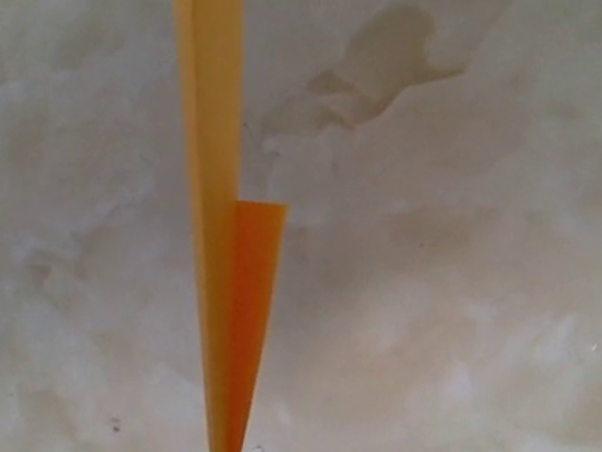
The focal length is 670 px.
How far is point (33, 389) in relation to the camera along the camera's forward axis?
255mm

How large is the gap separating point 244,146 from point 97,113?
63 mm

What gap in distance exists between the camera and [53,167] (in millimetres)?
250

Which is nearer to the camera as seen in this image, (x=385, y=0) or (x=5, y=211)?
(x=385, y=0)

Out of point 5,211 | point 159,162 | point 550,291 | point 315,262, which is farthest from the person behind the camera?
point 5,211

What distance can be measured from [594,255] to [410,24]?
81 millimetres

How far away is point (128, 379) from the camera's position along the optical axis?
0.238 m

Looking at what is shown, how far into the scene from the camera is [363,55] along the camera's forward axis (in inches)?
8.10

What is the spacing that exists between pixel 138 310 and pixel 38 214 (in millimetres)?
59

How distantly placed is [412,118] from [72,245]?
0.436 feet

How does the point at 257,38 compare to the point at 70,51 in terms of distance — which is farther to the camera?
the point at 70,51

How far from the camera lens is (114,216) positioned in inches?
9.42

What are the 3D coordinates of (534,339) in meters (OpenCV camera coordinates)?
(0.063, 0.031, 0.189)

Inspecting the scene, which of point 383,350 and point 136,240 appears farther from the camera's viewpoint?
point 136,240

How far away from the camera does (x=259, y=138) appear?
217 mm

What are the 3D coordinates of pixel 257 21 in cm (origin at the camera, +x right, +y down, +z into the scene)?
(-1.4, -6.5, 21.8)

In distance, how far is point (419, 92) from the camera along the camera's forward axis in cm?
20.0

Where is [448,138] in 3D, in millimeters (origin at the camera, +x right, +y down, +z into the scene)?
(41, -24, 197)

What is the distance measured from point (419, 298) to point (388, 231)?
21 millimetres

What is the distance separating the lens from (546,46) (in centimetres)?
18.8

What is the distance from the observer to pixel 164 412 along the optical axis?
233 mm

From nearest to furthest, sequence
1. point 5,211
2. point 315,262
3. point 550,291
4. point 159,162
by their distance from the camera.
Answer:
point 550,291, point 315,262, point 159,162, point 5,211
